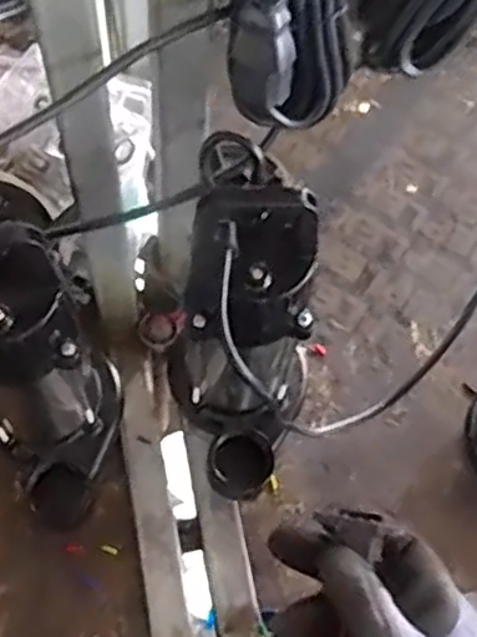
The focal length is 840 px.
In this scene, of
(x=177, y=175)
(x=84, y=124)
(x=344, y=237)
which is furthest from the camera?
(x=344, y=237)

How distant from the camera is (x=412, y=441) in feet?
2.621

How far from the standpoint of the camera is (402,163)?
93.9 centimetres

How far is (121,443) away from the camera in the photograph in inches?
30.22

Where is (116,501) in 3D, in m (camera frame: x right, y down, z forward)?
(-0.108, 0.161, 0.748)

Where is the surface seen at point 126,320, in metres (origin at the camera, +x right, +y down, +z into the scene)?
(-0.109, 0.002, 0.815)

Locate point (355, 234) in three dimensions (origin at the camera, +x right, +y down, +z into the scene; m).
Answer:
(0.123, -0.088, 0.891)

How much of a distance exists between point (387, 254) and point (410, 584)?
48.9cm

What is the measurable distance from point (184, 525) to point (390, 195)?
0.408m

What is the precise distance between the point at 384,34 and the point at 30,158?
15.54 inches

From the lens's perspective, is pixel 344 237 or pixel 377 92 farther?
pixel 377 92

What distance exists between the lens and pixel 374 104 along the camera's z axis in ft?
3.200

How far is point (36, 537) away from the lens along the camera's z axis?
0.731m

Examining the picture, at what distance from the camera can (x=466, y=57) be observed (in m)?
1.010

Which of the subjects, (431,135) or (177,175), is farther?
(431,135)

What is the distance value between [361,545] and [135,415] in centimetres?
38.4

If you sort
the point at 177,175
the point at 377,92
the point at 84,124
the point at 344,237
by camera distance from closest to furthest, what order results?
the point at 84,124, the point at 177,175, the point at 344,237, the point at 377,92

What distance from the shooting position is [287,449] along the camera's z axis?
0.787 metres

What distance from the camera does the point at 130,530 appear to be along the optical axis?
0.743m

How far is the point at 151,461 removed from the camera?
76.6 cm

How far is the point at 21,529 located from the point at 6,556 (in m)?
0.025

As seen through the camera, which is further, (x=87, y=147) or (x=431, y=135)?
(x=431, y=135)
